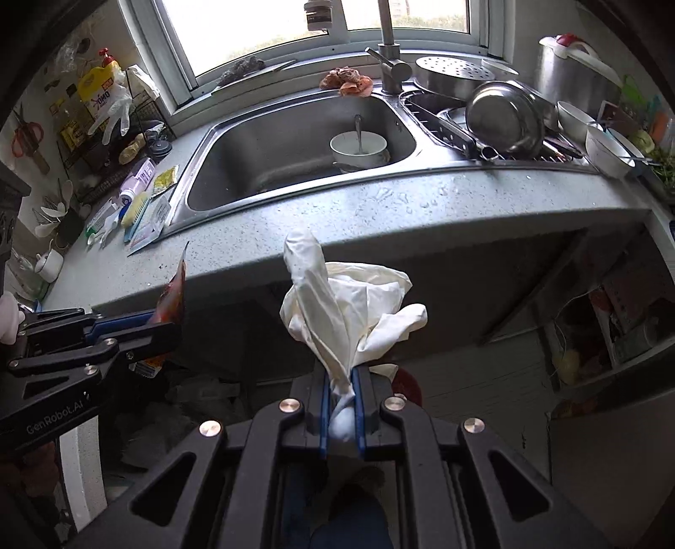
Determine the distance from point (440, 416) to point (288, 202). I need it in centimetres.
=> 86.6 cm
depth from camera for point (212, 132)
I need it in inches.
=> 19.6 in
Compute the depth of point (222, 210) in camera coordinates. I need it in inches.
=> 12.0 in
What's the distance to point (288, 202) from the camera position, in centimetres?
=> 29.3 cm
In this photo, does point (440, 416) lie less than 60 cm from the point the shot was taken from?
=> no
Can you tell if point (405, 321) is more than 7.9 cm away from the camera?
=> yes
